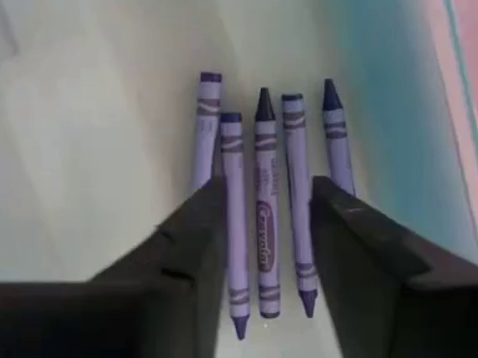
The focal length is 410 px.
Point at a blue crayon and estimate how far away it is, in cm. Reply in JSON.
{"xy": [295, 119], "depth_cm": 15.8}
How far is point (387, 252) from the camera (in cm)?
6.7
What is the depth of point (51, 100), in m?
0.151
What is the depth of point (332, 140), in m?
0.162
